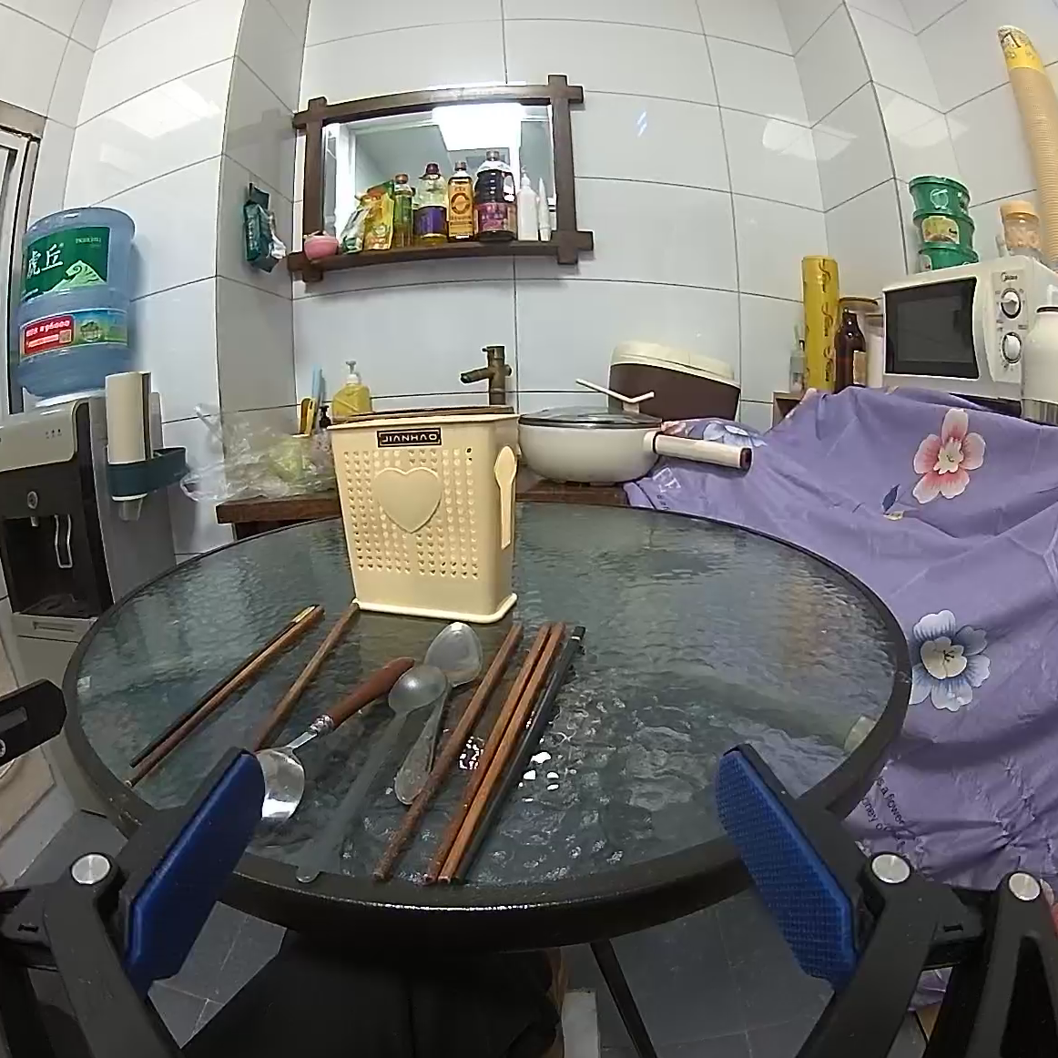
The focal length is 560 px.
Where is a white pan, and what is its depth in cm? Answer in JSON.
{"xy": [595, 445], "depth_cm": 95.9}
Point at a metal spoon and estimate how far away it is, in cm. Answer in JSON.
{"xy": [418, 684], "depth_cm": 31.8}
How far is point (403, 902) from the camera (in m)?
0.181
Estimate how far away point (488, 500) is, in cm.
40.3
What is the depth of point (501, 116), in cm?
110.4
